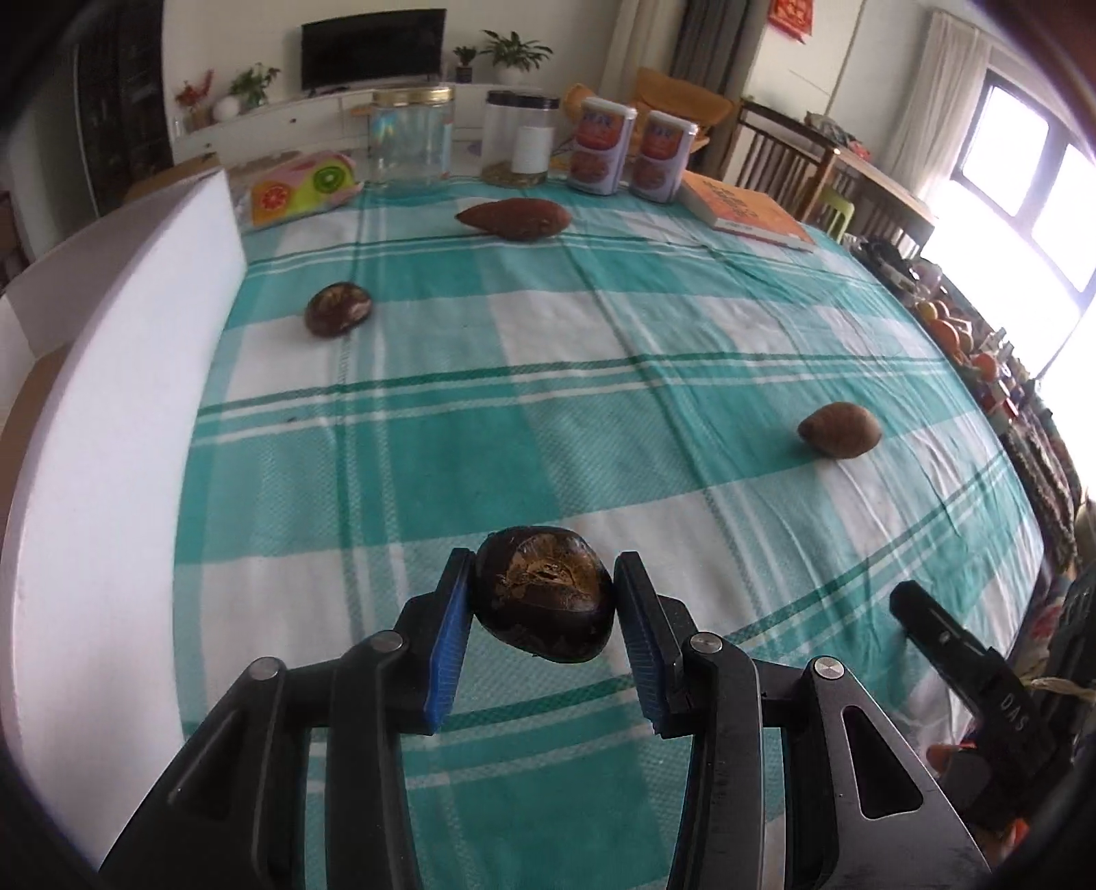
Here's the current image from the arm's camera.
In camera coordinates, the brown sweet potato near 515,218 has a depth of 32 cm.
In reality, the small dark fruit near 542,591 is 4 cm wide.
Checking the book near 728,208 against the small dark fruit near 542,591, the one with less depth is the small dark fruit.
